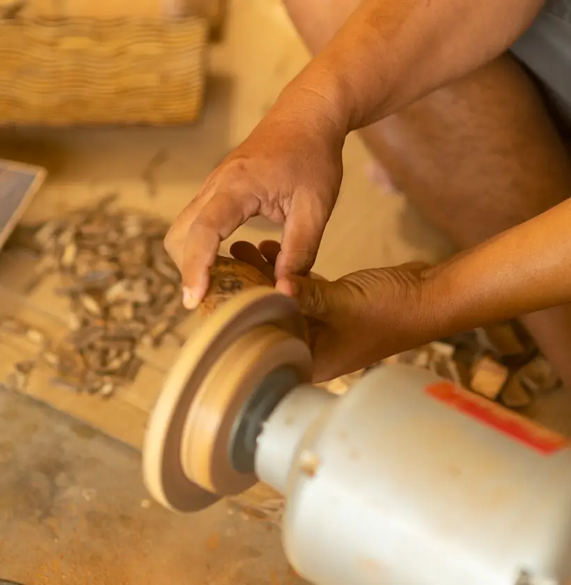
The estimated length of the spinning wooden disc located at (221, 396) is 17.0 cm.
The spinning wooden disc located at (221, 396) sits 74.7 cm from the camera.
